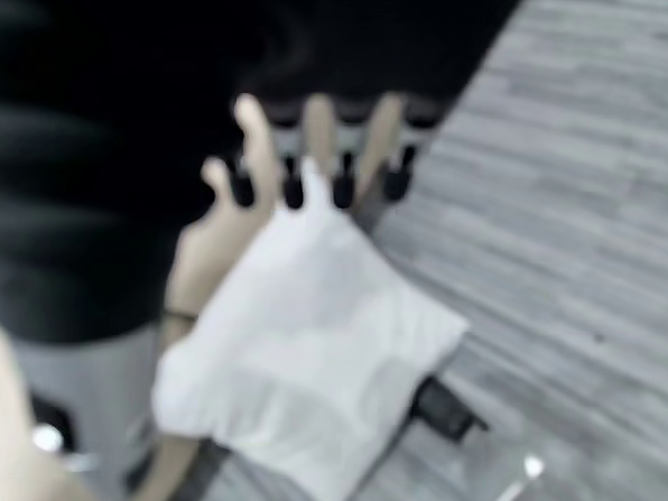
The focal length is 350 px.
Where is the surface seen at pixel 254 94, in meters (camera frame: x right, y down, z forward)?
(-0.017, -0.034, 0.077)

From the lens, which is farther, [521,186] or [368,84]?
[521,186]

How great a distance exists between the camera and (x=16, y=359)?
6.3cm

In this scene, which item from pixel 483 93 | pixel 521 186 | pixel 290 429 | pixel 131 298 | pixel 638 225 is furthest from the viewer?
pixel 483 93

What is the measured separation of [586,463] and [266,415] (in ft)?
1.50

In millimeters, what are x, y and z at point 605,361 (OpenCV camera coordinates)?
(404, 166, 532)

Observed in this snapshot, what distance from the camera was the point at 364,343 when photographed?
20.87 inches

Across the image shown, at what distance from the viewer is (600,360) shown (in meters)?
0.54

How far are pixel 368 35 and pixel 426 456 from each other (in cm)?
64.8

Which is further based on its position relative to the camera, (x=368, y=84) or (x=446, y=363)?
(x=446, y=363)

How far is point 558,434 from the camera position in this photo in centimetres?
52.3

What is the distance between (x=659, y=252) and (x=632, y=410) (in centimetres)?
24.2

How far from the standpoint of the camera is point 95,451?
7.3 cm

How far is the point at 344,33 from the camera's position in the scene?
0.07 metres

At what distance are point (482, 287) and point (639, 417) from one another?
0.27 metres

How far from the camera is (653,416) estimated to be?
0.49 metres

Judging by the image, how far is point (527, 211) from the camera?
65.2cm

